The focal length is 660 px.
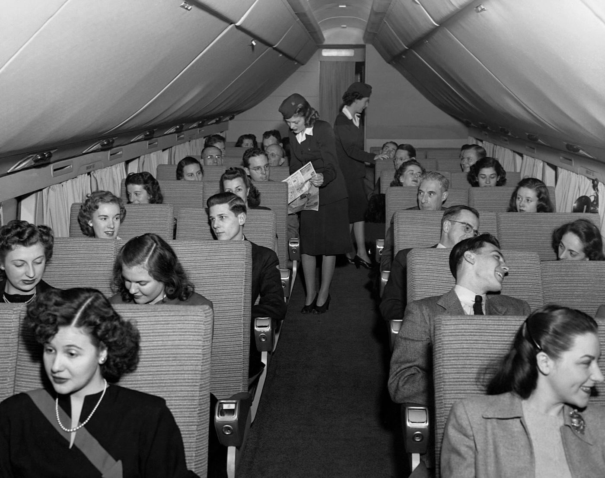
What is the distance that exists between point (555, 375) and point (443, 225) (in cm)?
192

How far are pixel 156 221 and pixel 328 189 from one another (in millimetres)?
1759

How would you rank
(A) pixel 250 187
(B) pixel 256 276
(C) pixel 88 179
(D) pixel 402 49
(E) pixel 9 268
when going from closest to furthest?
(E) pixel 9 268, (B) pixel 256 276, (A) pixel 250 187, (C) pixel 88 179, (D) pixel 402 49

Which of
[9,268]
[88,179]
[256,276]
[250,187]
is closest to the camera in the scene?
[9,268]

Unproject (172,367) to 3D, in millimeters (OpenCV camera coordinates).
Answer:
(-434, 429, 2195)

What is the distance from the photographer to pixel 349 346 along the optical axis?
199 inches

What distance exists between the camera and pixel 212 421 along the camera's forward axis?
8.95 ft

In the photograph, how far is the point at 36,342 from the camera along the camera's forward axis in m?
2.24

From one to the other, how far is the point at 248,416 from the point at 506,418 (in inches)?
47.8

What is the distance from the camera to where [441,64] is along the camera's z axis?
7.00 m

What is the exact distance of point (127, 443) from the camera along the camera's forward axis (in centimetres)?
196

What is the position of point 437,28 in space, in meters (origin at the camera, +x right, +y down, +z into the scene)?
(1.12, -1.74, 5.43)

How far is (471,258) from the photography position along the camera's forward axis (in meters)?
2.82

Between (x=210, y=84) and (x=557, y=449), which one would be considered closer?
(x=557, y=449)

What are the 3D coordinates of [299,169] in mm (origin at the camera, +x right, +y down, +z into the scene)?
(-24, -587, 5512)

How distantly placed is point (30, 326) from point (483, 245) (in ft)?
5.97

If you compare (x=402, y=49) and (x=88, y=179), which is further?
(x=402, y=49)

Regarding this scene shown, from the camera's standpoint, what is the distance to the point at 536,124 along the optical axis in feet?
18.9

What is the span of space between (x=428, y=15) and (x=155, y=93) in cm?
224

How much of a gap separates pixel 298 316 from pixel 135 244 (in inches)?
117

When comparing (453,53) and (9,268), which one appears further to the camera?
(453,53)

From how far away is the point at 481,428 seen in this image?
191 centimetres

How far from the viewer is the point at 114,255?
3.46m
